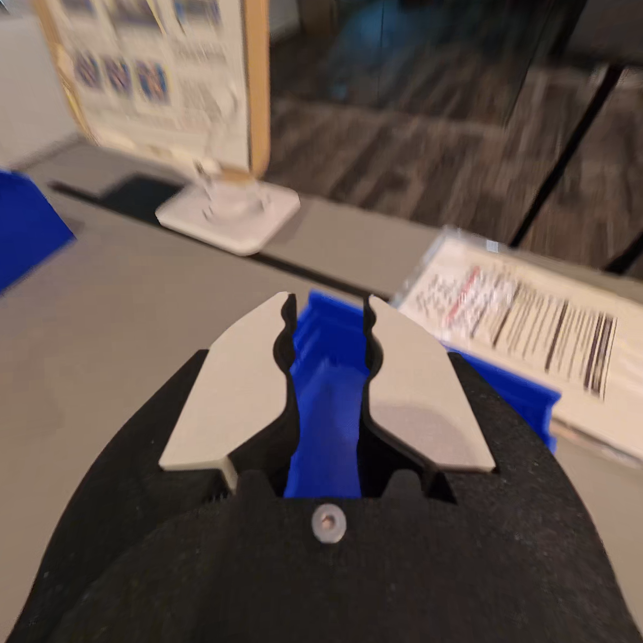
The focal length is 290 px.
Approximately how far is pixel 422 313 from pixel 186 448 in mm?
349

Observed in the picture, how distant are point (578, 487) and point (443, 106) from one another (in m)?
3.066

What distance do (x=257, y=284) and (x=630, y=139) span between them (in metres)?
2.936

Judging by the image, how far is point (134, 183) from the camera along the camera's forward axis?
0.612 metres

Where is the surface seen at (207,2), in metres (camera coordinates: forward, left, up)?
(0.266, 0.102, 0.288)

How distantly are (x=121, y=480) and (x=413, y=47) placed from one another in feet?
16.134

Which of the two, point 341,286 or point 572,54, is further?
point 572,54

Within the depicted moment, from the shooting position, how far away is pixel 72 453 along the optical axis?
12.20 inches

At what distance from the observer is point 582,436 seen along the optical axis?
275mm

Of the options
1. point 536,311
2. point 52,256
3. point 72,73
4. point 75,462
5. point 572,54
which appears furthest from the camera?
point 572,54

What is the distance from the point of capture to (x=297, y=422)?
3.40 inches

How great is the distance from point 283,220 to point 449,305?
307 millimetres

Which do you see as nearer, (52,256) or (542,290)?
(542,290)

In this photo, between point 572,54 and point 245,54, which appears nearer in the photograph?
point 245,54

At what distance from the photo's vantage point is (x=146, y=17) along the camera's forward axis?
11.84 inches

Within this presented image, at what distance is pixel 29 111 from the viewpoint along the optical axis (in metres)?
2.205

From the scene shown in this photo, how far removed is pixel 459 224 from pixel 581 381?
57.50 inches

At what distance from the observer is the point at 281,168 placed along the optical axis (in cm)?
204.8

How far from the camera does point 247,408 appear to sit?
0.241 ft

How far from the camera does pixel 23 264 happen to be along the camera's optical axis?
0.466 m

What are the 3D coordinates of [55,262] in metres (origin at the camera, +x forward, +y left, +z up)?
(0.488, 0.432, 0.096)

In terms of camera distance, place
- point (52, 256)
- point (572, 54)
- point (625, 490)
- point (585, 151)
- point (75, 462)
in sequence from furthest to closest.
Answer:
point (585, 151) → point (572, 54) → point (52, 256) → point (75, 462) → point (625, 490)

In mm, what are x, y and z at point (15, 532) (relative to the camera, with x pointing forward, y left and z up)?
(273, 276, -191)
